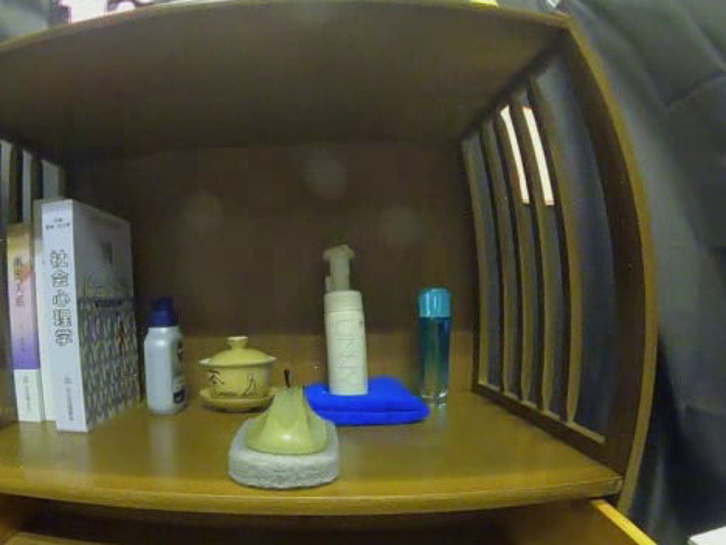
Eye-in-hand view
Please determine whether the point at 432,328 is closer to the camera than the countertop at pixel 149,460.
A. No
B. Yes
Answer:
A
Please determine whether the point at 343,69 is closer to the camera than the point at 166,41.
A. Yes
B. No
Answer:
B
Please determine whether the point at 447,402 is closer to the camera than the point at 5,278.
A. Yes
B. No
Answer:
B
